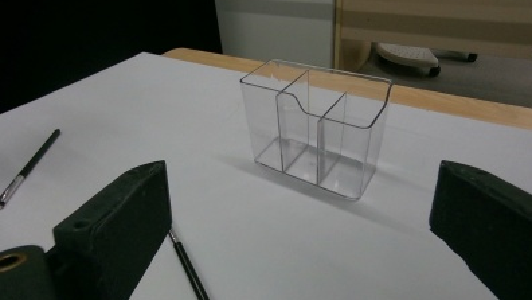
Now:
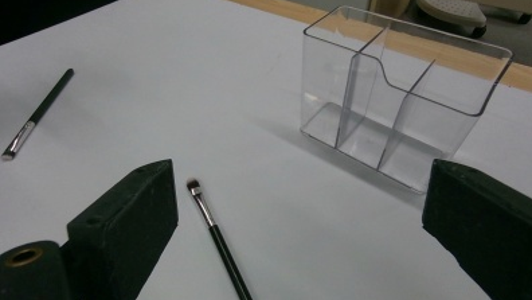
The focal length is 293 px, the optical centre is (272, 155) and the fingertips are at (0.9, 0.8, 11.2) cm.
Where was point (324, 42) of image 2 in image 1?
[255, 86]
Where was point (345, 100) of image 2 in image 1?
[281, 130]
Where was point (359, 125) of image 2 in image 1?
[303, 152]
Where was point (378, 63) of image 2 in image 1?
[294, 98]
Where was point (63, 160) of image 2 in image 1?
[49, 205]
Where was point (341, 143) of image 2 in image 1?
[288, 167]
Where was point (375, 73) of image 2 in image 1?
[296, 106]
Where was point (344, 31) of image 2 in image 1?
[278, 76]
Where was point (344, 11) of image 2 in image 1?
[275, 62]
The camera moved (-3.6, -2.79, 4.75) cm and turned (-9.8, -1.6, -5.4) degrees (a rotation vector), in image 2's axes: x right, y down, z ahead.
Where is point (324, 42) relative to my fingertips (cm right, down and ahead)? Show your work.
In image 1: (255, 86)
Lens distortion: small
Without the rotation = (255, 86) rotated by (9.8, 1.6, 5.4) degrees = (272, 29)
Shift in x = 272 − 324 = -52 px
Pixels from centre = 272 − 272 = 0 px
Depth = (focal length × move right − pixels from centre × move ahead) ÷ shift = (293 × (-3.6) − 0 × 4.75) ÷ (-52) = (-1054.8 − 0) ÷ (-52) = -1054.8 ÷ (-52) = 20.3 cm
Right of the camera = (x − centre x) × depth ÷ focal length = (324 − 272) × 20.3 ÷ 293 = 3.6 cm
Down from the camera = (y − centre y) × depth ÷ focal length = (42 − 155) × 20.3 ÷ 293 = -7.8 cm
Offset = (right, down, depth) − fingertips = (3.6, -7.8, 20.3) − (0.9, 0.8, 11.2) = (2.7, -8.6, 9.1) cm
Would closing now pinch that exact spot? no
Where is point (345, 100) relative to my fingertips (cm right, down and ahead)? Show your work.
In image 1: (281, 130)
Lens distortion: small
Without the rotation = (281, 130) rotated by (9.8, 1.6, 5.4) degrees = (294, 80)
Shift in x = 294 − 345 = -51 px
Pixels from centre = 294 − 272 = 22 px
Depth = (focal length × move right − pixels from centre × move ahead) ÷ shift = (293 × (-3.6) − 22 × 4.75) ÷ (-51) = (-1054.8 − 104.5) ÷ (-51) = -1159.3 ÷ (-51) = 22.7 cm
Right of the camera = (x − centre x) × depth ÷ focal length = (345 − 272) × 22.7 ÷ 293 = 5.7 cm
Down from the camera = (y − centre y) × depth ÷ focal length = (100 − 155) × 22.7 ÷ 293 = -4.3 cm
Offset = (right, down, depth) − fingertips = (5.7, -4.3, 22.7) − (0.9, 0.8, 11.2) = (4.8, -5.1, 11.5) cm
Would closing now pinch that exact spot? no
